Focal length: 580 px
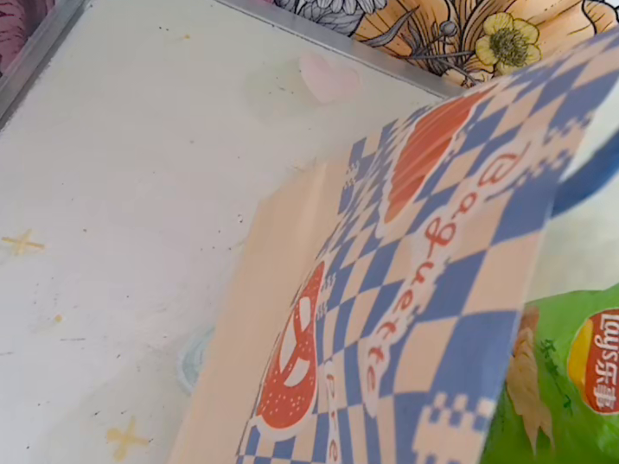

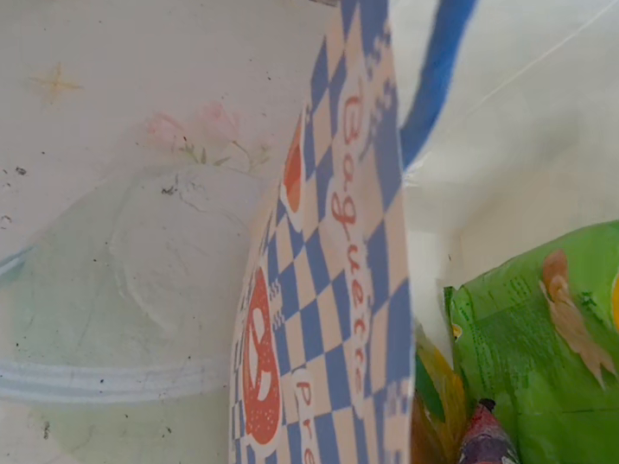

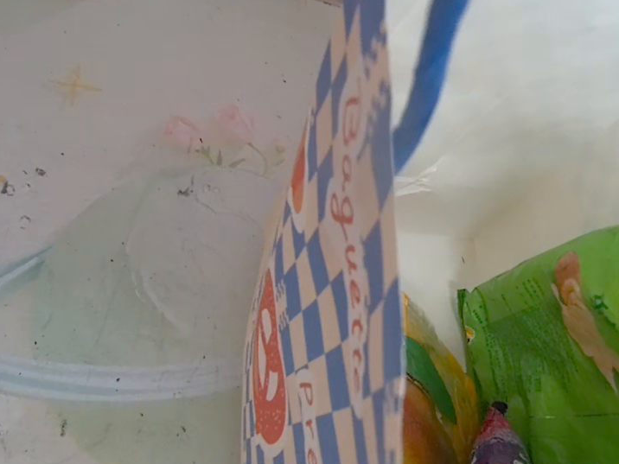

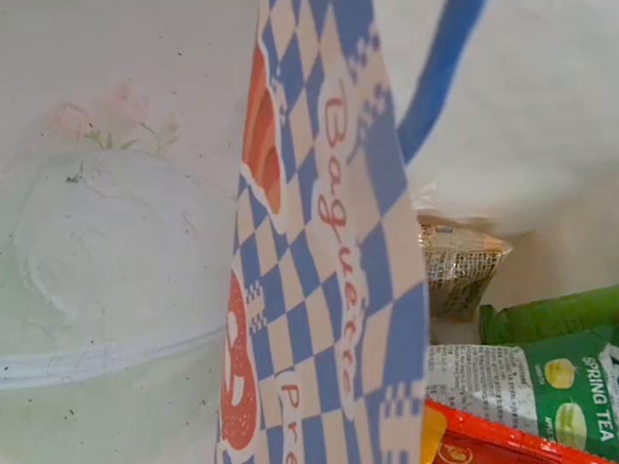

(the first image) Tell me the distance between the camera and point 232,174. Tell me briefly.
Looks like 44.6 centimeters.
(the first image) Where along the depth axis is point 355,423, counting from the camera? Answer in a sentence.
It's about 11.1 centimeters away.
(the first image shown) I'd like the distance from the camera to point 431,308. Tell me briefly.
Looks like 10.0 centimeters.
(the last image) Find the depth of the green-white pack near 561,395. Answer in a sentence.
Its depth is about 19.6 centimeters.
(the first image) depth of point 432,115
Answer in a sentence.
It's about 15.8 centimeters away.
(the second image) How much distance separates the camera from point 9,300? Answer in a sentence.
I'd say 34.0 centimeters.
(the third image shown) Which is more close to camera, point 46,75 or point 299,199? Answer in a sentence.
Point 299,199 is closer.
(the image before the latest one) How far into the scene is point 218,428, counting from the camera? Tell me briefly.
Roughly 33.4 centimeters from the viewpoint.
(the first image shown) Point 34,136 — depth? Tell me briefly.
43.6 centimeters, roughly.
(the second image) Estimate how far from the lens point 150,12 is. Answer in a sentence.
The camera is 44.5 centimeters from point 150,12.
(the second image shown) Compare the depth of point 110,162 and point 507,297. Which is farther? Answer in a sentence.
Point 110,162, it's more distant.
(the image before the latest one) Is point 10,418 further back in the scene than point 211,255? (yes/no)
No.
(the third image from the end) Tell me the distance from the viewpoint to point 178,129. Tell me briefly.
Close to 41.1 centimeters.
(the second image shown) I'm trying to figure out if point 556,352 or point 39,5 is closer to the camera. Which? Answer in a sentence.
Point 556,352 is nearer the lens.
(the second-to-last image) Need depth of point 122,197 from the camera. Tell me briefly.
38.2 centimeters or so.
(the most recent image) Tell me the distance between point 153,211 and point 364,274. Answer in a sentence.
My estimate is 34.0 centimeters.
